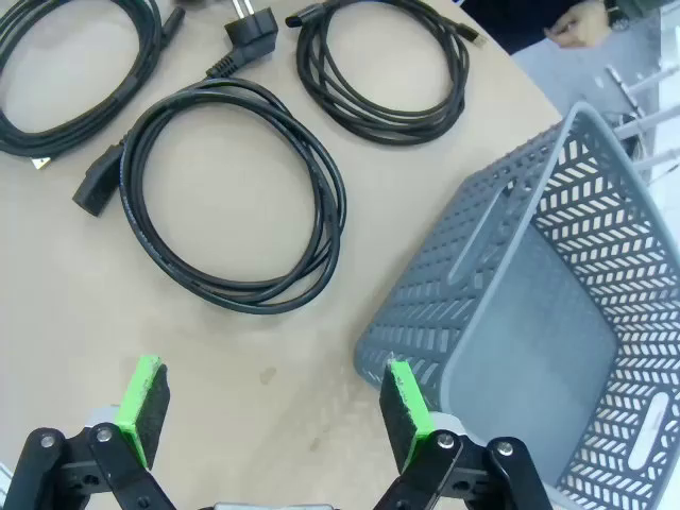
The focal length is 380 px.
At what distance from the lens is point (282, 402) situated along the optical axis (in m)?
0.246

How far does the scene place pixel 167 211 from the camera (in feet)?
0.776

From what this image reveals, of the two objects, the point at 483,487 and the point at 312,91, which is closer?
the point at 483,487

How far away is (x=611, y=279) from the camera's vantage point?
1.021 feet

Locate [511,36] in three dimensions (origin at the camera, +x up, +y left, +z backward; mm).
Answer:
(461, -348, -637)

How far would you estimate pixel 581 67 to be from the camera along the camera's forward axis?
1.815 metres

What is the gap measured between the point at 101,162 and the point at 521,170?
0.867 feet

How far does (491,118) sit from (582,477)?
1.231 ft

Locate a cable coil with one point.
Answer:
(334, 211)

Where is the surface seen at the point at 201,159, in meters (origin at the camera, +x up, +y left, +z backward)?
(0.071, 0.095, -0.247)

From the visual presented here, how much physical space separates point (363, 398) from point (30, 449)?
226 millimetres

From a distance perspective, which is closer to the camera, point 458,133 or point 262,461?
point 262,461

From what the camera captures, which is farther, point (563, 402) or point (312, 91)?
point (563, 402)

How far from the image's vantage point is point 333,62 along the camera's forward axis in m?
0.276

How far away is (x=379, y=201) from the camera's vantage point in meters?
0.287

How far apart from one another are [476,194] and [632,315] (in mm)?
243

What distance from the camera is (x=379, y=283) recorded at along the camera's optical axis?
28.0 cm

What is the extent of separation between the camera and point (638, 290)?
295 millimetres
